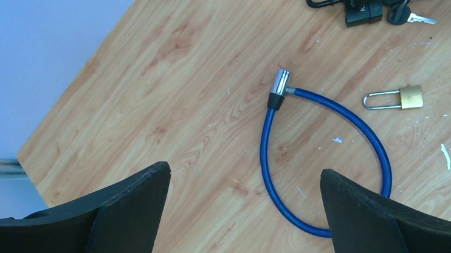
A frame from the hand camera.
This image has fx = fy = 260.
Starting from the middle of the photo, should the arm slide left or right to touch the black-headed key at (400, 16)?
=> Right.
Coming at the black-headed key at (400, 16) from the side nearest the gripper: is that from the left or right in the image?
=> Left.
